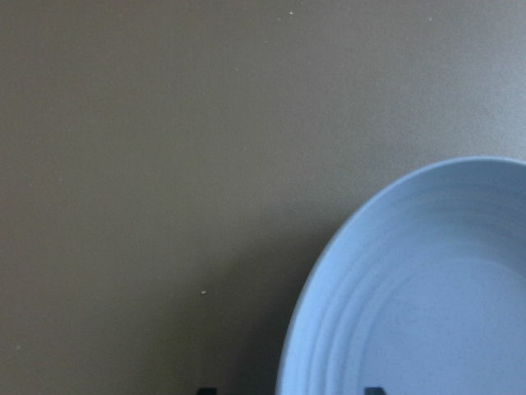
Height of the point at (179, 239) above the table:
0.0 centimeters
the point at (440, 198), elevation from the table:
1.9 centimeters
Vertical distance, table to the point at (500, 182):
2.6 centimeters
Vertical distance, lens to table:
17.3 centimeters
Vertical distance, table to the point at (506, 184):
2.6 centimeters
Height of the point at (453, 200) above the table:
1.8 centimeters
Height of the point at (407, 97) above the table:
0.0 centimeters
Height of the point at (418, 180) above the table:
3.0 centimeters
